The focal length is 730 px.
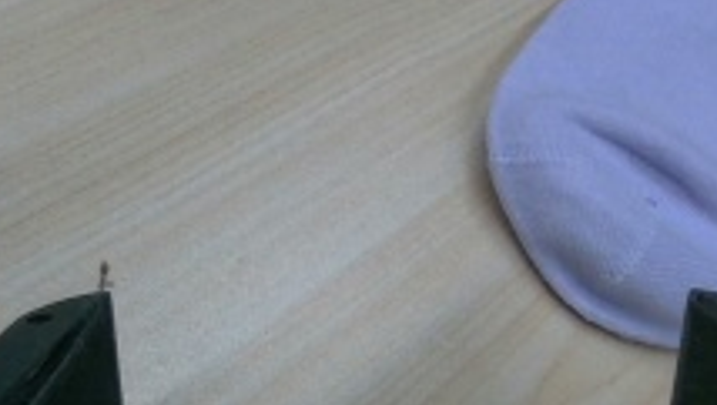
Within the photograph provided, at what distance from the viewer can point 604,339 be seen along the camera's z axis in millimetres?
144

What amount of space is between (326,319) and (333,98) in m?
0.05

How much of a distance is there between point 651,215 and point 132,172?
0.10 meters

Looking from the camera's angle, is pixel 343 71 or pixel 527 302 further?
pixel 343 71

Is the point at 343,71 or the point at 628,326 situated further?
the point at 343,71

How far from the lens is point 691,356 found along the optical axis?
0.09m

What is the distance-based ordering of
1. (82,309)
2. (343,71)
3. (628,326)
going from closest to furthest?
(82,309), (628,326), (343,71)

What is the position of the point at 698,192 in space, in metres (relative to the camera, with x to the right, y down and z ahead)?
(0.074, -0.002, 0.160)

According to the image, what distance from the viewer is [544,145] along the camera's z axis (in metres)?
0.15

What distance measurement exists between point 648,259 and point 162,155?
98mm

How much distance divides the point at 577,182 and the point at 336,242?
0.169 ft

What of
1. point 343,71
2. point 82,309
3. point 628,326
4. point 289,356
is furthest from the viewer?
point 343,71

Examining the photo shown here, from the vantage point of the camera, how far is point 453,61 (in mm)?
178

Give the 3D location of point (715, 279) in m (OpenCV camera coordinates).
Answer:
(0.072, 0.016, 0.147)

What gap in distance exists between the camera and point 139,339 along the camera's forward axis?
11.9 centimetres

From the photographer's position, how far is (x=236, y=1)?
17.0cm

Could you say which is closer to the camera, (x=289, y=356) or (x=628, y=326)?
(x=289, y=356)

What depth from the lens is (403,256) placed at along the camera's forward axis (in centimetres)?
14.3

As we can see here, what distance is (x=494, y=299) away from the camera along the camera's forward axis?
0.14 metres

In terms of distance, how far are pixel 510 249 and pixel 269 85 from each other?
0.202ft

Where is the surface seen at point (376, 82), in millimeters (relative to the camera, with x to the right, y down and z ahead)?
(4, -27, 167)

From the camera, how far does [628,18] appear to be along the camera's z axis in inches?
7.55
